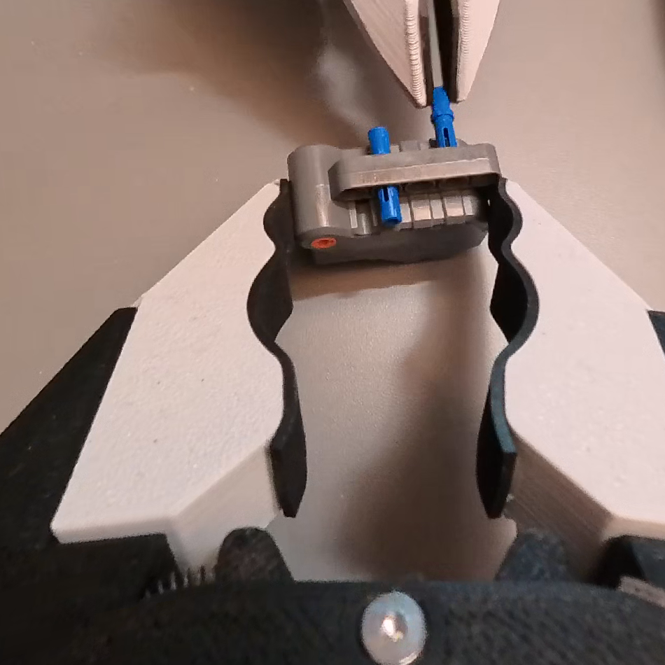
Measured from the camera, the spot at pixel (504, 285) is 10.2 cm away.
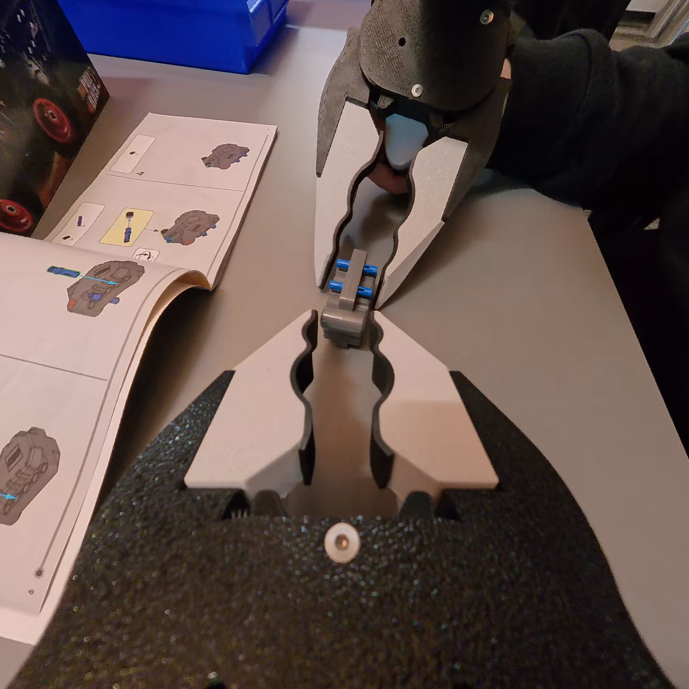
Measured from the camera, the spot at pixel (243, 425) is 7.6 cm away.
